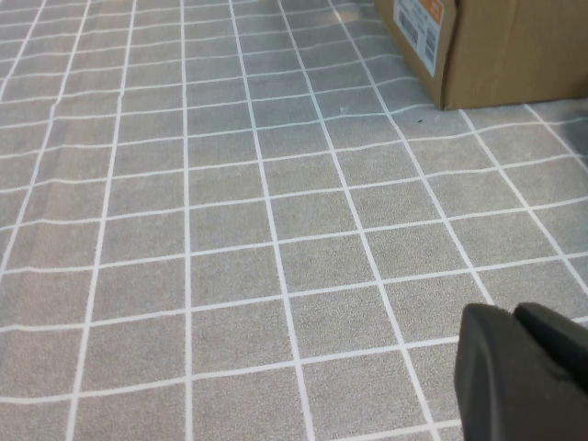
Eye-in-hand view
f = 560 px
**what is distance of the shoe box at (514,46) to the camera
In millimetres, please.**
That's 364 millimetres.

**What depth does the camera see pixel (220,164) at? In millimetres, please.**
367 millimetres from the camera.

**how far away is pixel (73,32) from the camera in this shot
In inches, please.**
Approximately 21.1 inches.

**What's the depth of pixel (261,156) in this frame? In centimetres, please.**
37.2 centimetres, roughly.

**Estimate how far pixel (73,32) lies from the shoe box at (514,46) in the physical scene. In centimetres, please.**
roughly 39.7 centimetres

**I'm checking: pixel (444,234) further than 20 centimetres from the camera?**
Yes

